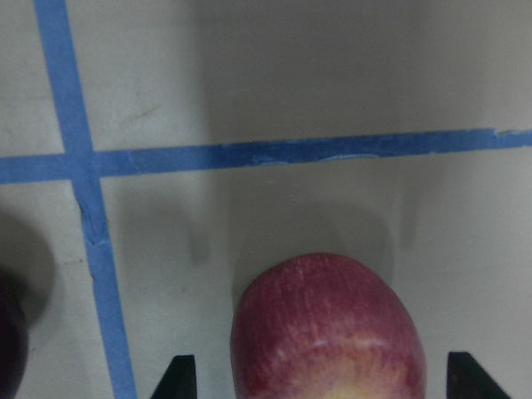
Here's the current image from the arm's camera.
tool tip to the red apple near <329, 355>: 2.9 cm
